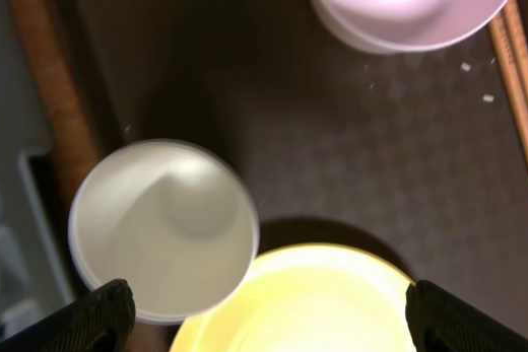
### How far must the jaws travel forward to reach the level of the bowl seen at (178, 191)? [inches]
Around 4.5 in.

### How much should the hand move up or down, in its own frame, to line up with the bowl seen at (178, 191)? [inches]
Down by 1.0 in.

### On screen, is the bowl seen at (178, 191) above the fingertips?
Yes.

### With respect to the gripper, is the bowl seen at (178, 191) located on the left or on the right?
Left.

